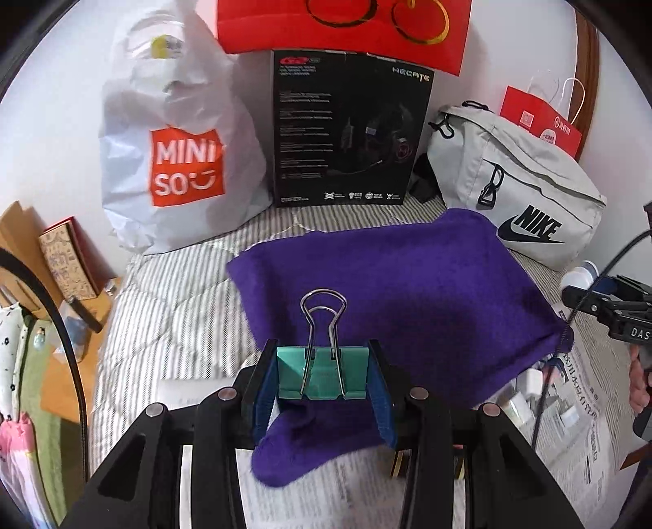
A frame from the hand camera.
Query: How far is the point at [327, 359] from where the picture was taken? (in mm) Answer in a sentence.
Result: The range from the camera to the point at [327, 359] is 104 mm.
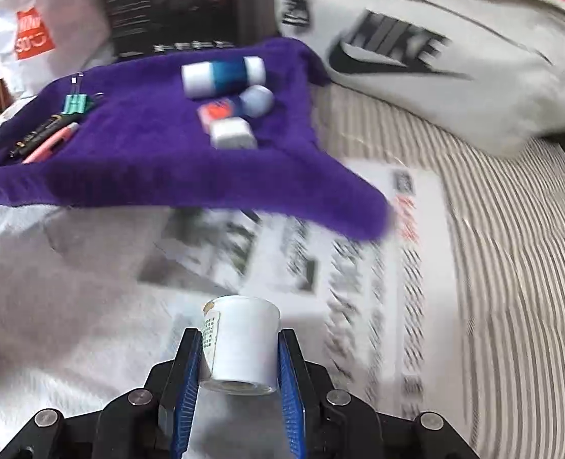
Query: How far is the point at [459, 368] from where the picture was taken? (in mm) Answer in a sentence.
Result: The range from the camera to the point at [459, 368] is 126 mm.
